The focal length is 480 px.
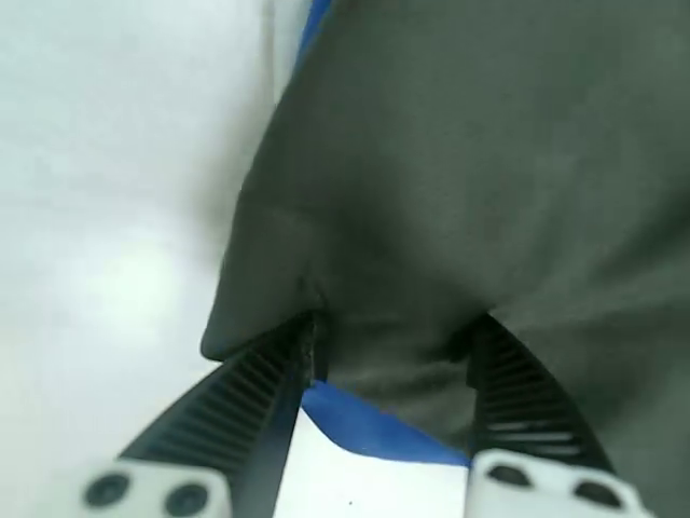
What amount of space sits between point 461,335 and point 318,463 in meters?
0.079

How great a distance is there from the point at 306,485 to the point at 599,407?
0.336ft

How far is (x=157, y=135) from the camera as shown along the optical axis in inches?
5.41

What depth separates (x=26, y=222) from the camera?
0.145 metres

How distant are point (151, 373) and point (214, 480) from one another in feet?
0.326

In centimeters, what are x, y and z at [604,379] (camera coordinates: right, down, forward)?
(7.1, 3.4, 13.9)

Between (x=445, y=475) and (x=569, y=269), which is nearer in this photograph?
(x=569, y=269)

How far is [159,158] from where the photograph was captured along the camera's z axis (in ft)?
0.457

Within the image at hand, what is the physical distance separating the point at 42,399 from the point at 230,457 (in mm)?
117

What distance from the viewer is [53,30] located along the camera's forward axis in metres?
0.128

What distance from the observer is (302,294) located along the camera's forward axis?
129mm

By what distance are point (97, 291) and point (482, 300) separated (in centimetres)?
11.6

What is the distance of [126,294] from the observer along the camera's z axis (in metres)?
0.152

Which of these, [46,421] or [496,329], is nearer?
[496,329]

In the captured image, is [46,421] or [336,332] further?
[46,421]

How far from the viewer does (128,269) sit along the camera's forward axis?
150mm

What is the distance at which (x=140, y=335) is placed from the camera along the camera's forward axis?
0.515ft

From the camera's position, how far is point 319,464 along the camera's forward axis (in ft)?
0.569

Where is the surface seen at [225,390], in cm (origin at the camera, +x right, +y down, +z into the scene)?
(-2.6, 2.7, 9.9)

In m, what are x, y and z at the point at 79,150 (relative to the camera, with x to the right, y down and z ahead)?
(-0.078, -0.031, 0.138)

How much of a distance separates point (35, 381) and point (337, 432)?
0.347 feet
